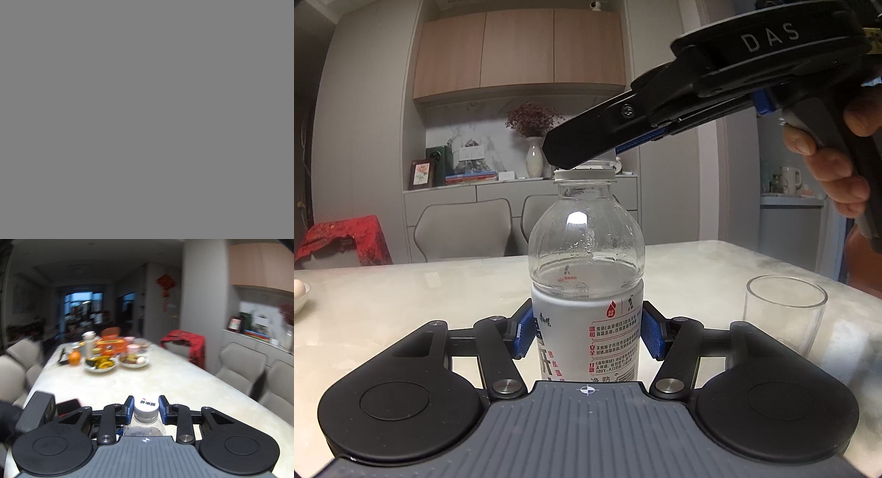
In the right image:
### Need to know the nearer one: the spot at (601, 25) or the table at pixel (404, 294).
the table at pixel (404, 294)

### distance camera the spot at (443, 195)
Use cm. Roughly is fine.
The camera is 128 cm from the spot at (443, 195).

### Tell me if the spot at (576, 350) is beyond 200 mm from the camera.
No

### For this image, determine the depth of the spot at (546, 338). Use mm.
About 127 mm from the camera.

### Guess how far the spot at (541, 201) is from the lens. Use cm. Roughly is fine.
Around 127 cm.

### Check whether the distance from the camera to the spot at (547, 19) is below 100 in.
Yes

